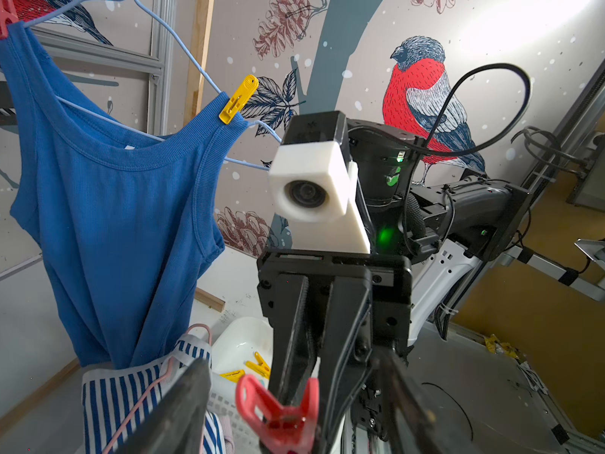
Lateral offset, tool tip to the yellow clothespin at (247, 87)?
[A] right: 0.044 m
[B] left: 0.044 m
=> B
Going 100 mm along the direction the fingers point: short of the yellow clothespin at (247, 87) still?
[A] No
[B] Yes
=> B
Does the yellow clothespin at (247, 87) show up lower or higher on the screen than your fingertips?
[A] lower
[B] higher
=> B
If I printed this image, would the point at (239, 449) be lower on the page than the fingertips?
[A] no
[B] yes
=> B
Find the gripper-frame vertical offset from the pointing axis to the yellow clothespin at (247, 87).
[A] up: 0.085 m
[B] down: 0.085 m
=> A
